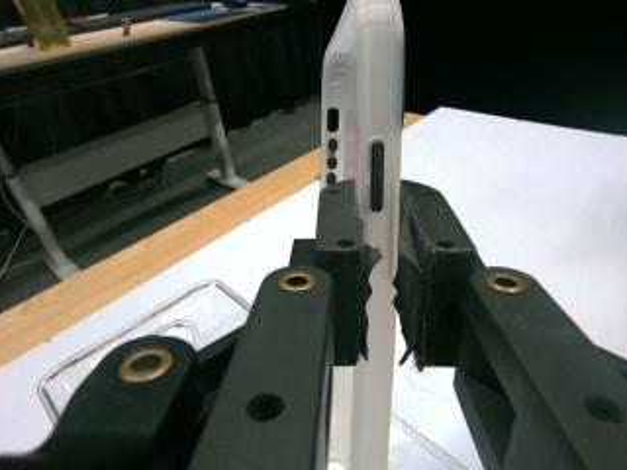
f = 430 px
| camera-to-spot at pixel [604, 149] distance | 19.3 inches. |
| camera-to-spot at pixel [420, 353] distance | 3.5 inches. |
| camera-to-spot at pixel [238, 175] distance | 81.0 inches. |
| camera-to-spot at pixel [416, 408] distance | 9.9 inches. |
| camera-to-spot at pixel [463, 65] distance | 41.8 inches. |
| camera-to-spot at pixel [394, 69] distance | 3.5 inches. |
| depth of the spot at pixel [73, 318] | 15.4 inches. |
